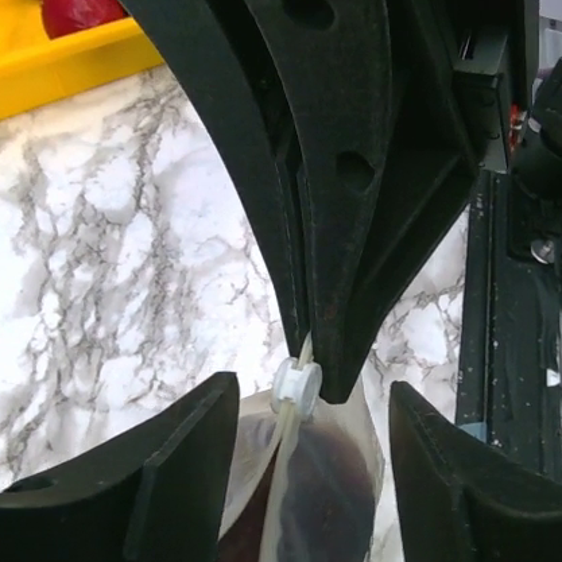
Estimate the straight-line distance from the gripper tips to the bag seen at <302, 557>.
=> 4.5 centimetres, roughly.
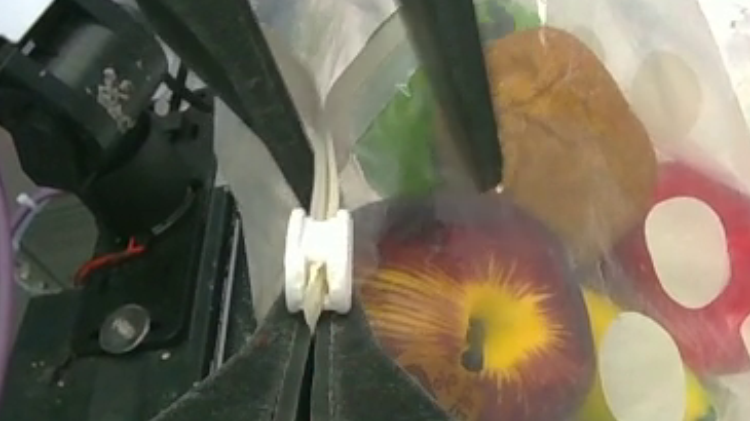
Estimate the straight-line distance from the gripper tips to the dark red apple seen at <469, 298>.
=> 3.7 centimetres, roughly.
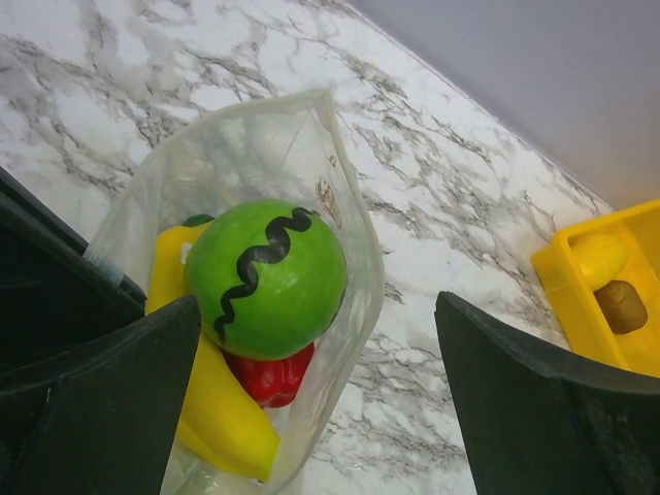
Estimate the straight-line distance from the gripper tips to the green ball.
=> 3.3 centimetres, roughly.
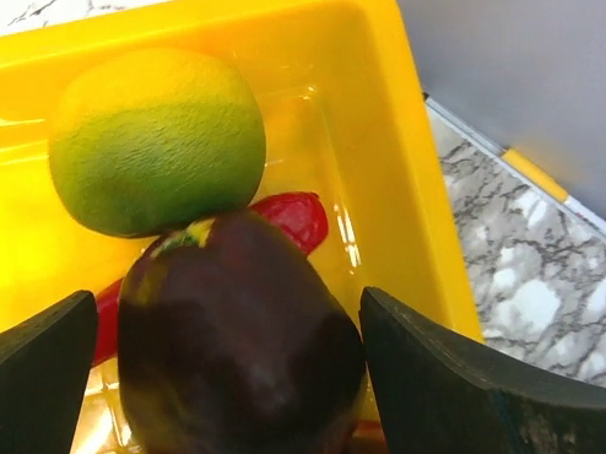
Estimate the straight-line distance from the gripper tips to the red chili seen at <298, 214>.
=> 5.5 centimetres, roughly.
